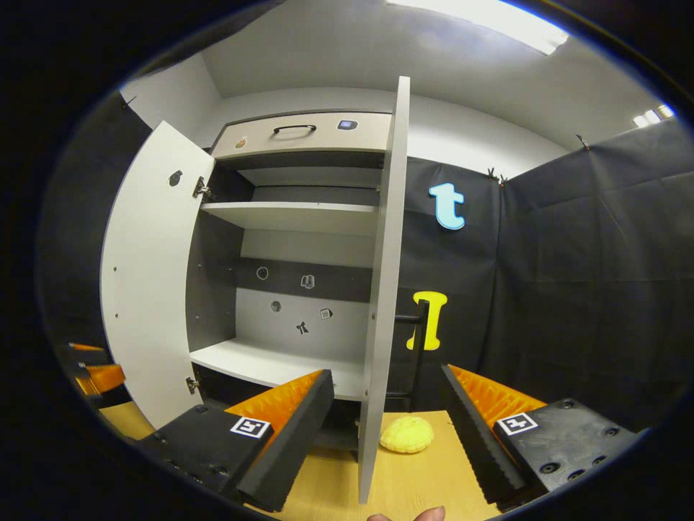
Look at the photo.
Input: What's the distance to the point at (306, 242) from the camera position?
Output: 763 mm or so.
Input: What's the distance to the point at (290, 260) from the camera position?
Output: 760 mm or so.
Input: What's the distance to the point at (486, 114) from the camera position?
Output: 1807 mm or so.
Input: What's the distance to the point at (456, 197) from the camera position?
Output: 1033 mm or so.
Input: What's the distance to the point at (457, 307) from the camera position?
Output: 976 mm or so.
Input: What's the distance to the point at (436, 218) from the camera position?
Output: 1031 mm or so.
